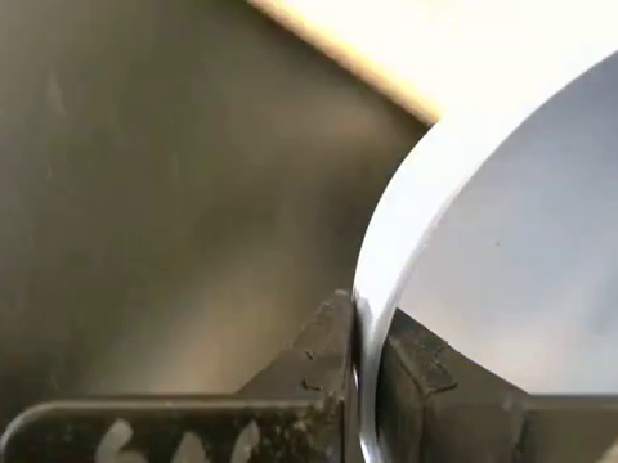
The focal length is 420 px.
Tell me the distance between the camera and the bowl at pixel (507, 270).
[A] 0.071m
[B] 0.219m
[C] 0.124m
Answer:
[C]
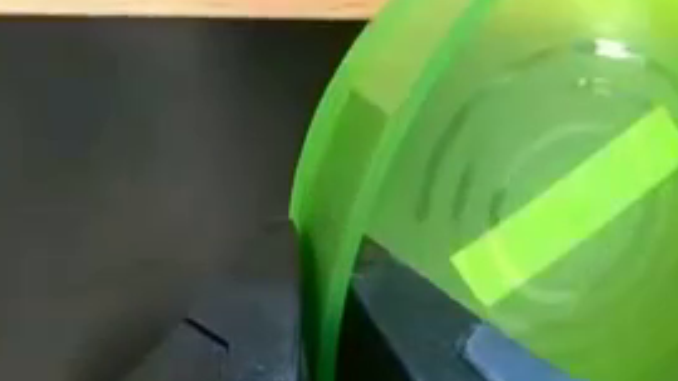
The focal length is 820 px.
Tell me the distance between the camera and the spot at (222, 109).
[A] 0.194m
[B] 0.108m
Answer:
[A]
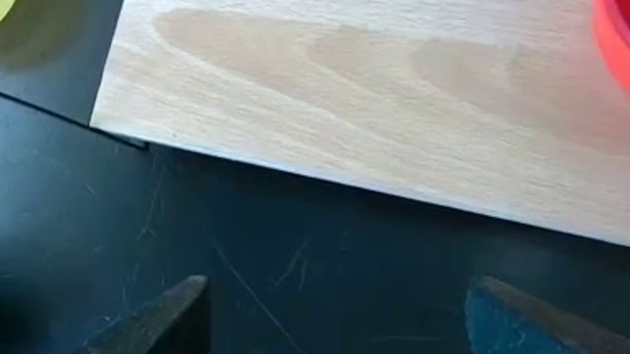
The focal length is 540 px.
Tell me the distance between the camera and the spot at (53, 225).
[A] 0.710m
[B] 0.340m
Answer:
[B]
